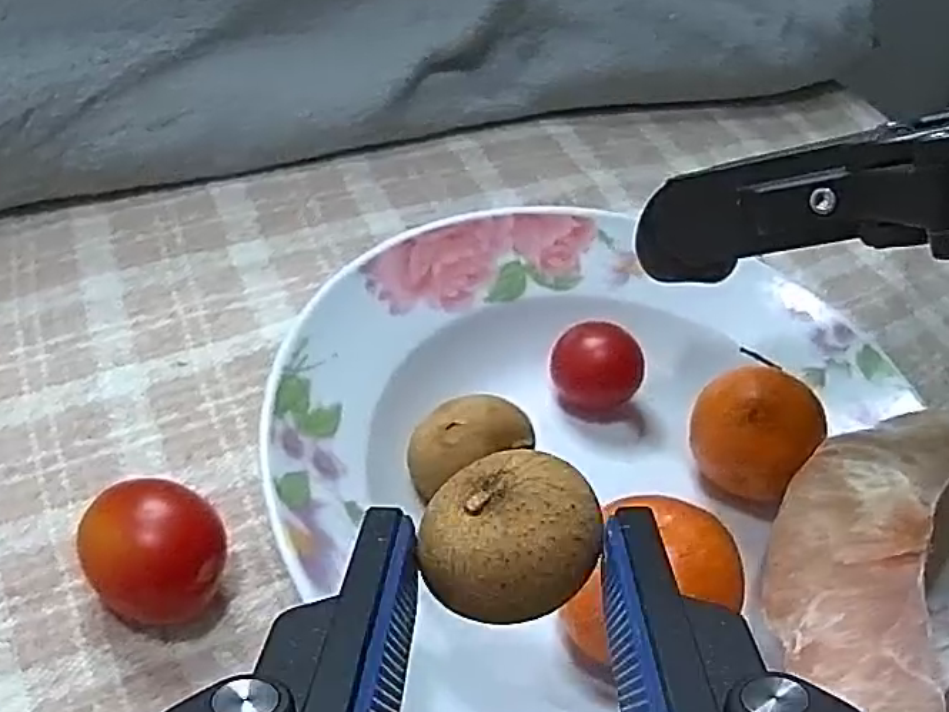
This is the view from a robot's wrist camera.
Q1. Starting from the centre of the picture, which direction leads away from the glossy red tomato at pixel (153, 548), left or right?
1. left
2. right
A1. 2. right

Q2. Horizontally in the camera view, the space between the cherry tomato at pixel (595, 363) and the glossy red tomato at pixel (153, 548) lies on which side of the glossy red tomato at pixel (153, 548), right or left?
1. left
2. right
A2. 2. right

